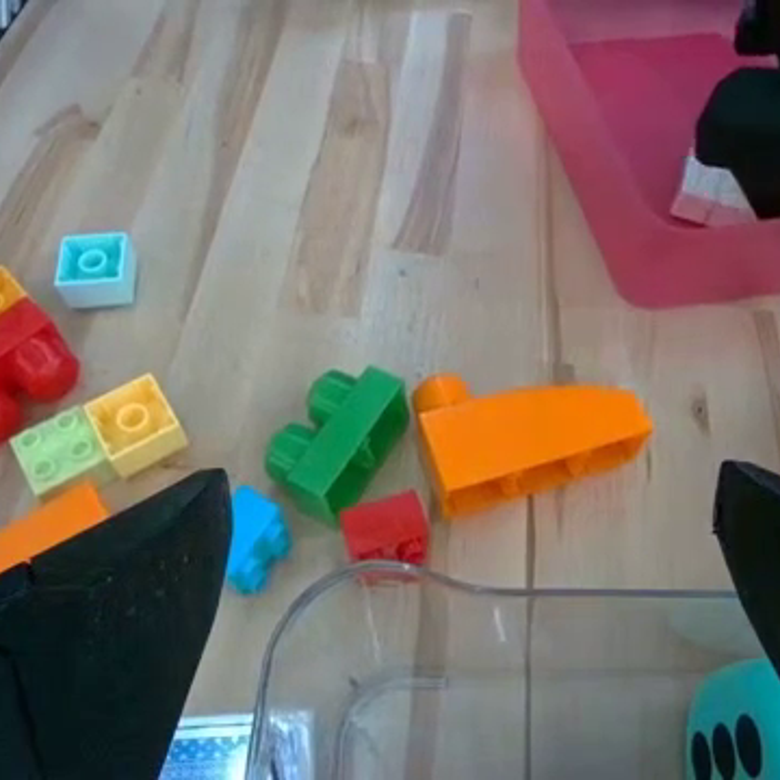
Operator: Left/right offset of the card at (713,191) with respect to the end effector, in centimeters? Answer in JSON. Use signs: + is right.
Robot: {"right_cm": 15.0}
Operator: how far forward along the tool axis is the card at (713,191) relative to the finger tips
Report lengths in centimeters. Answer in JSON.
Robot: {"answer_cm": 31.0}
